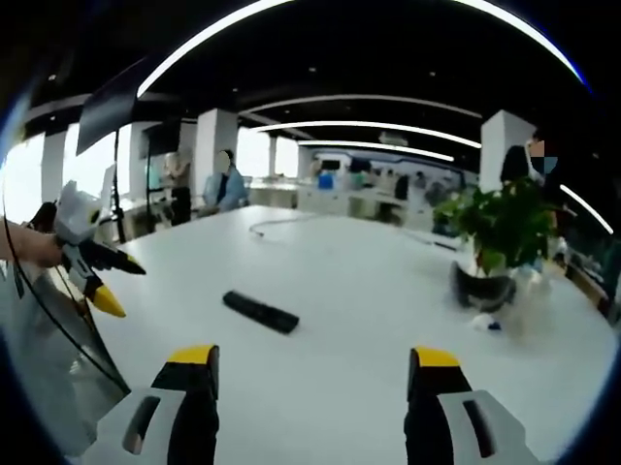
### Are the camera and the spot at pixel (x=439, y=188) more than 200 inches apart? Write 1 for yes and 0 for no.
0

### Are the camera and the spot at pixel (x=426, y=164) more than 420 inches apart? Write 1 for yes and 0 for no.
0

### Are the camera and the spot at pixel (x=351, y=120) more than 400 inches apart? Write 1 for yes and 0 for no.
0

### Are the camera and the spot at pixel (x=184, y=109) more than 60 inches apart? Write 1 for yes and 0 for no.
1

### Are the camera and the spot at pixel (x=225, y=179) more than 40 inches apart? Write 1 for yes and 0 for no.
1

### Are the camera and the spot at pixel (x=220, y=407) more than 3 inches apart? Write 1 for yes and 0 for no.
1

